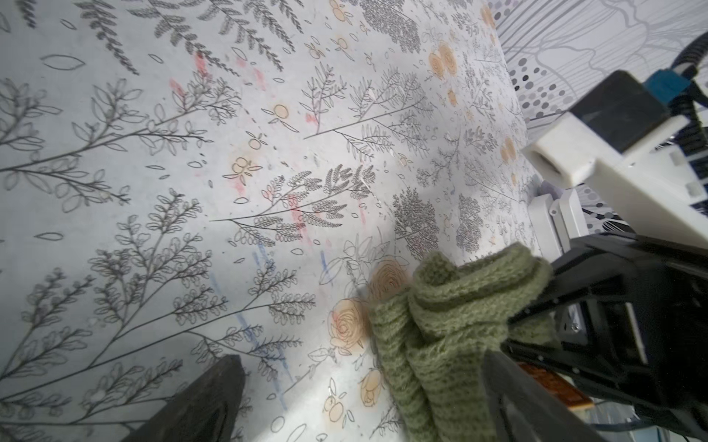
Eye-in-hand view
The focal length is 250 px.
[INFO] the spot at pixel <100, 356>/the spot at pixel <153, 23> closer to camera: the spot at pixel <100, 356>
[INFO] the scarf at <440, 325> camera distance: 13 cm
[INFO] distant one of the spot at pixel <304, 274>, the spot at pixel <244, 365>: the spot at pixel <304, 274>
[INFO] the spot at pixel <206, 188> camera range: 11 cm
